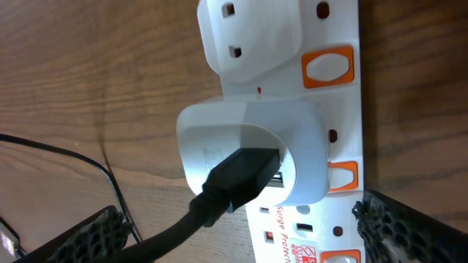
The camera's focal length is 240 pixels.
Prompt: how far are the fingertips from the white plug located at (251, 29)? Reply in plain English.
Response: I estimate 3.2 in.

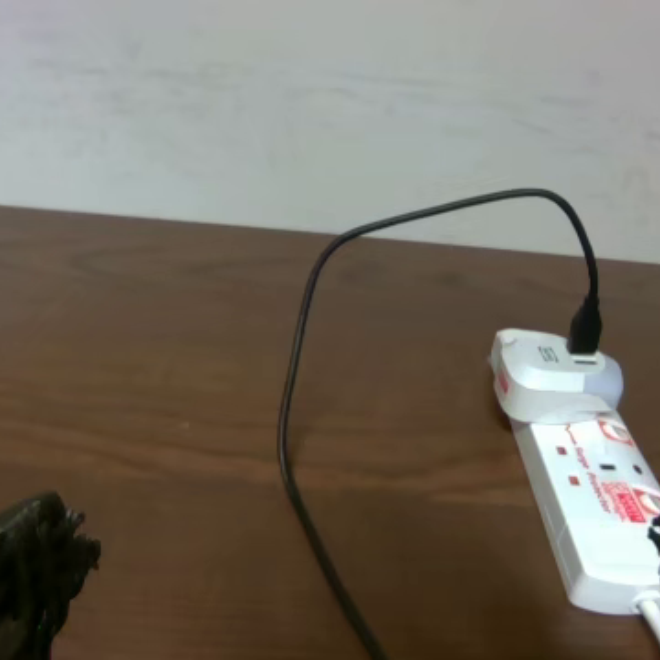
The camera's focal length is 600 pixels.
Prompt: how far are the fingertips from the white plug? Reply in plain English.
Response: I estimate 9.7 in.

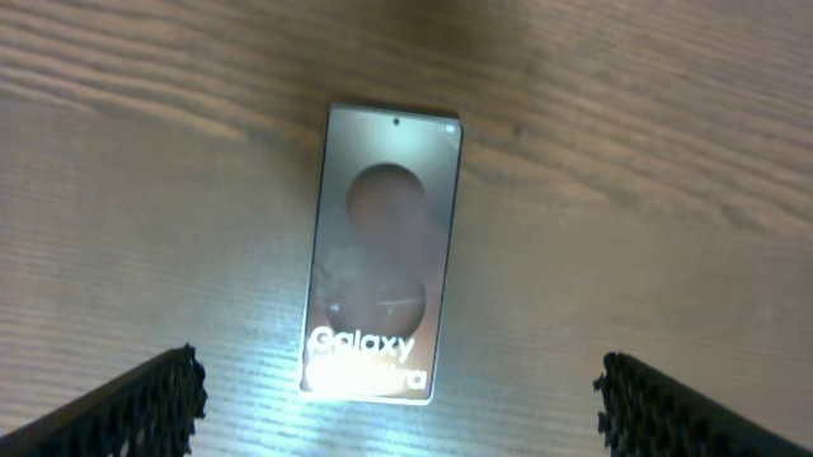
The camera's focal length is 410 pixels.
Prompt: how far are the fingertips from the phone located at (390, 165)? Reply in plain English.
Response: I estimate 5.9 in.

